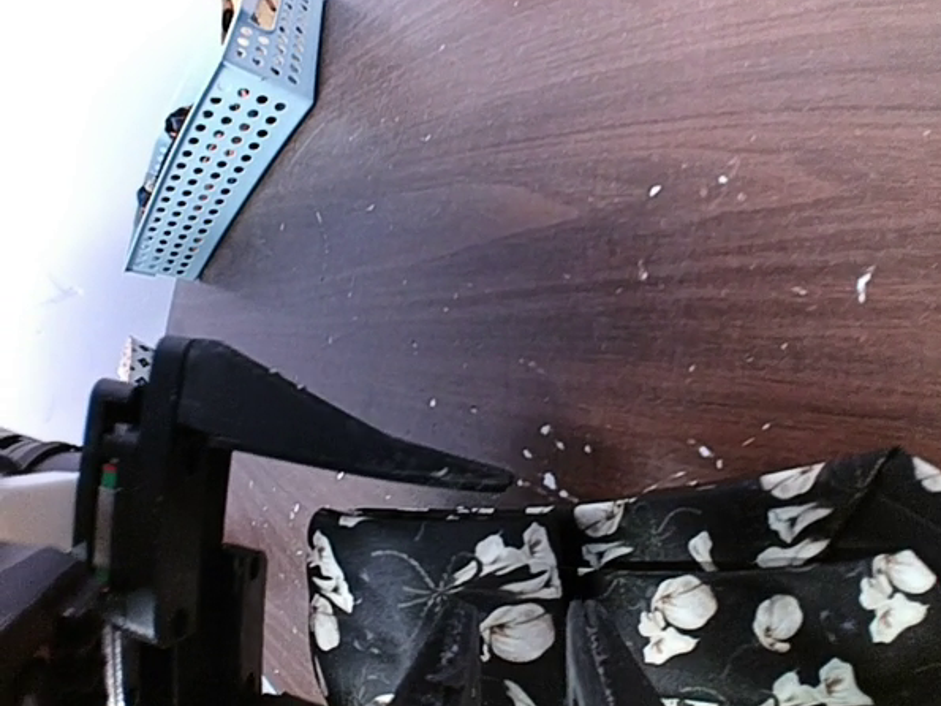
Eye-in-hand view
To reach the light blue plastic basket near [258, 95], the hand has to go left.
The photo places the light blue plastic basket at a depth of 0.33 m.
Viewed through the wrist-mounted camera, the light blue plastic basket is displaced vertically from the gripper's boresight by 0.12 m up.
